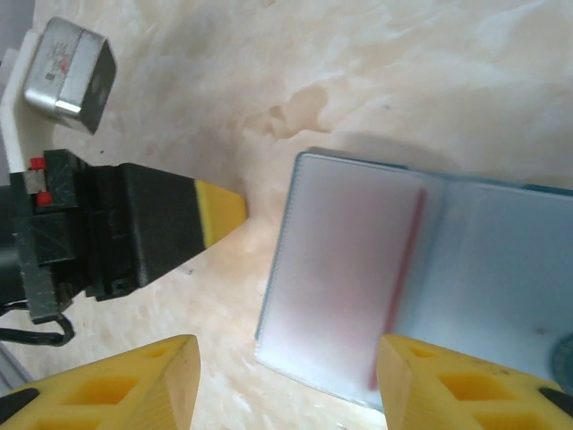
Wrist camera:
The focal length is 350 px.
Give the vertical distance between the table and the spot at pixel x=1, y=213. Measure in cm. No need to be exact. 11
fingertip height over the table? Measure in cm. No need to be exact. 7
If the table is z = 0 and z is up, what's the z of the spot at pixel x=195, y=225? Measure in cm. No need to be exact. 4
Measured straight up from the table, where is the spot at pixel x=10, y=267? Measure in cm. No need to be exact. 10
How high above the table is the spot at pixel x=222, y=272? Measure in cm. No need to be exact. 0
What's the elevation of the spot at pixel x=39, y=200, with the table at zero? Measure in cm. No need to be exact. 10
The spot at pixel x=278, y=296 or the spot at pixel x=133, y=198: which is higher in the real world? spot at pixel x=133, y=198
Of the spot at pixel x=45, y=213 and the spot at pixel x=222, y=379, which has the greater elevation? spot at pixel x=45, y=213
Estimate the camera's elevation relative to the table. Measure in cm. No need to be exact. 15
